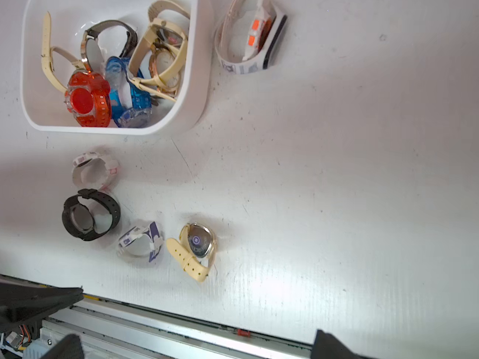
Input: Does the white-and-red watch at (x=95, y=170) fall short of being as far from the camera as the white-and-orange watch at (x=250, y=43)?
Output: No.
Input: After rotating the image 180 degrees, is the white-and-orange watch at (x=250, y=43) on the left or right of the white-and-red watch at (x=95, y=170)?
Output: Left.
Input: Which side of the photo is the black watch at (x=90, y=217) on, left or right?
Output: Left.
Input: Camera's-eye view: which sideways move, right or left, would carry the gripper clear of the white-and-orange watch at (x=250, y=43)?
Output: Left.
